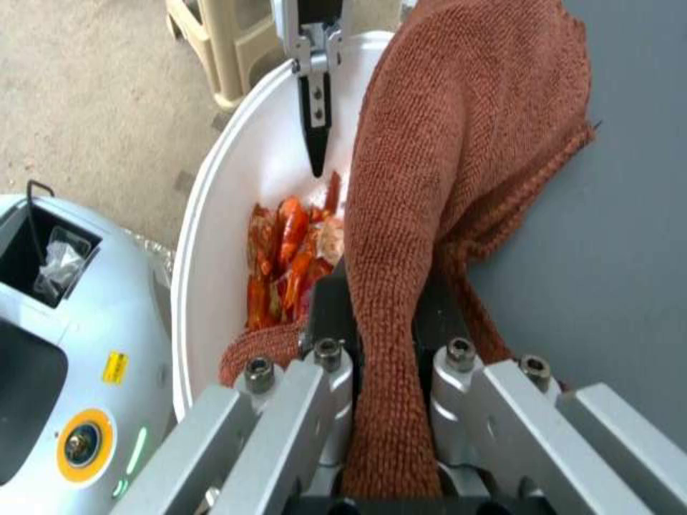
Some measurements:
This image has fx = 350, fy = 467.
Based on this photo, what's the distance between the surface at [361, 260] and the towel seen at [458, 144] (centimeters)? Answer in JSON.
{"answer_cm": 5.0}
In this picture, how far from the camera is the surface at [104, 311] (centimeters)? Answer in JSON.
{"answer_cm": 55.2}
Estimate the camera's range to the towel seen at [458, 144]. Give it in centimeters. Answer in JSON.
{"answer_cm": 12.1}
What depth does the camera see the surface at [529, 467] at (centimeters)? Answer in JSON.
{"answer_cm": 6.5}
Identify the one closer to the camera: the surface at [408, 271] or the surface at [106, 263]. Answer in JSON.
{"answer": "surface at [408, 271]"}
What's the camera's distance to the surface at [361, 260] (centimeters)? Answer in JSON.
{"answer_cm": 10.3}
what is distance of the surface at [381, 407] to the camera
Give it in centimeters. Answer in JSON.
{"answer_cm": 8.8}
